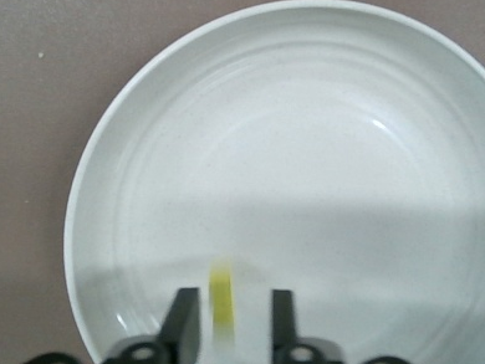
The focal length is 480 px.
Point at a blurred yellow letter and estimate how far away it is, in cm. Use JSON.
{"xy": [225, 296], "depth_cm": 21.2}
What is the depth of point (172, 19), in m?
0.206
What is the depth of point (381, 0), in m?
0.214
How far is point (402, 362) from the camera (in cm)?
11.1
